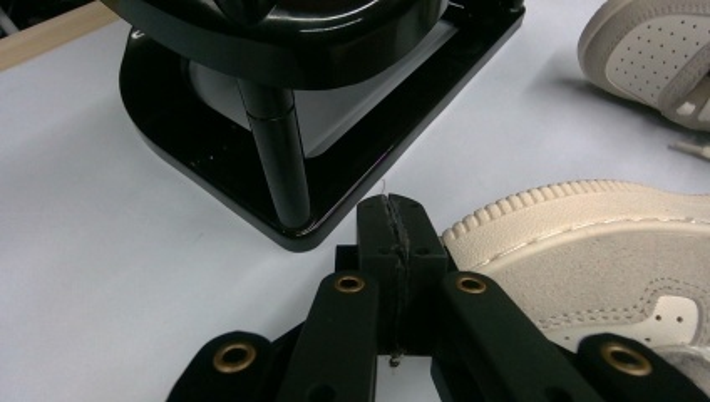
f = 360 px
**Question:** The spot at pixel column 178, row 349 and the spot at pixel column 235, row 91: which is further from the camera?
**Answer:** The spot at pixel column 235, row 91

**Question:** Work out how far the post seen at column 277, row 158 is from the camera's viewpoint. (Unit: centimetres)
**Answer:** 12.9 cm

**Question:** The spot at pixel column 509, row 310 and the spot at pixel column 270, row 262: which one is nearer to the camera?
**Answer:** The spot at pixel column 509, row 310

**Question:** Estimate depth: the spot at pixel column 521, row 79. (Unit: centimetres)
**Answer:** 24.8 cm

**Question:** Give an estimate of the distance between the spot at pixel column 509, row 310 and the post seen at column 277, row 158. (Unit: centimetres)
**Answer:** 9.2 cm

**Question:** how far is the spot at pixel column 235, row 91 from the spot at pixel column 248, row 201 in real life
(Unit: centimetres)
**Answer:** 10.2 cm

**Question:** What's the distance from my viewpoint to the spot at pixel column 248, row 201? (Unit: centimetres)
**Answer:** 17.4 cm

